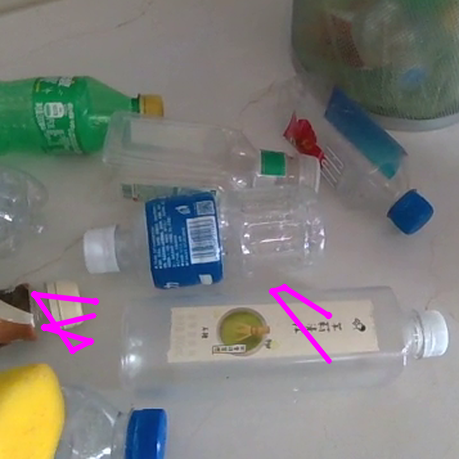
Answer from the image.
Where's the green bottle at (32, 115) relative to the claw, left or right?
left
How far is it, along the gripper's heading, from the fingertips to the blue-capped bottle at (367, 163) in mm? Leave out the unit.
345
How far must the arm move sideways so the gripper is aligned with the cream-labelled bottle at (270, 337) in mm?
left by 18
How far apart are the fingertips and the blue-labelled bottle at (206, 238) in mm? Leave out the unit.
242
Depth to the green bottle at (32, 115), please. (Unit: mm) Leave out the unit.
376
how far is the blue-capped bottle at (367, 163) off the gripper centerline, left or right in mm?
right by 58
